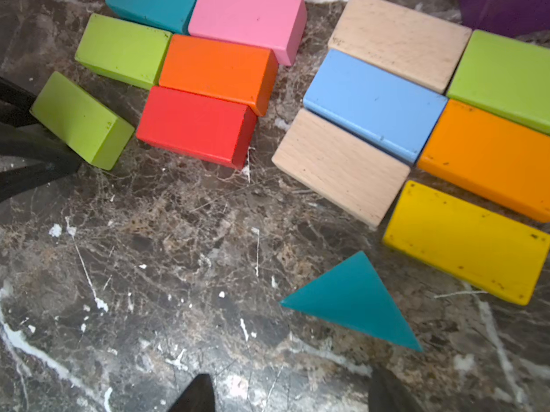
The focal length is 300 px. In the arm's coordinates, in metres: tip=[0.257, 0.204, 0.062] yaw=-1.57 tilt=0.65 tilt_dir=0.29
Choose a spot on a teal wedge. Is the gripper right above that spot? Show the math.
Teal wedge: pixel (353, 305)
Where the gripper would land: (317, 346)
Error right in the picture: about 0.018 m
Error up in the picture: about 0.022 m
Picture right, in the arm's axes = (cos(yaw), sin(yaw)) = (cos(-1.57), sin(-1.57)) = (0.001, -1.000)
Picture up, in the arm's axes = (-sin(yaw), cos(yaw)) = (1.000, 0.001)
Move = error right * picture right + error up * picture up = 0.018 * (0.001, -1.000) + 0.022 * (1.000, 0.001) = (0.022, -0.018) m
New position = tip + move = (0.257, 0.204) + (0.022, -0.018) = (0.279, 0.186) m
Length of the move = sqrt(0.022^2 + (-0.018)^2) = 0.028 m
Lined up (within 0.02 m)? 0.028 >= 0.02, so no
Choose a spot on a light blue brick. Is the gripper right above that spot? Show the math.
Light blue brick: pixel (375, 102)
Where the gripper would land: (317, 346)
Error right in the picture: about 0.030 m
Error up in the picture: about 0.107 m
Picture right, in the arm's axes = (cos(yaw), sin(yaw)) = (cos(-1.57), sin(-1.57)) = (0.001, -1.000)
Picture up, in the arm's axes = (-sin(yaw), cos(yaw)) = (1.000, 0.001)
Move = error right * picture right + error up * picture up = 0.030 * (0.001, -1.000) + 0.107 * (1.000, 0.001) = (0.107, -0.030) m
New position = tip + move = (0.257, 0.204) + (0.107, -0.030) = (0.364, 0.174) m
Length of the move = sqrt(0.107^2 + (-0.030)^2) = 0.111 m
Lined up (within 0.02 m)? 0.111 >= 0.02, so no
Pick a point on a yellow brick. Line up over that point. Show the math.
Yellow brick: pixel (467, 239)
Where the gripper would land: (317, 346)
Error right in the picture: about 0.065 m
Error up in the picture: about 0.047 m
Picture right, in the arm's axes = (cos(yaw), sin(yaw)) = (cos(-1.57), sin(-1.57)) = (0.001, -1.000)
Picture up, in the arm's axes = (-sin(yaw), cos(yaw)) = (1.000, 0.001)
Move = error right * picture right + error up * picture up = 0.065 * (0.001, -1.000) + 0.047 * (1.000, 0.001) = (0.047, -0.065) m
New position = tip + move = (0.257, 0.204) + (0.047, -0.065) = (0.304, 0.139) m
Length of the move = sqrt(0.047^2 + (-0.065)^2) = 0.080 m
Lined up already (within 0.02 m)? 0.080 >= 0.02, so no
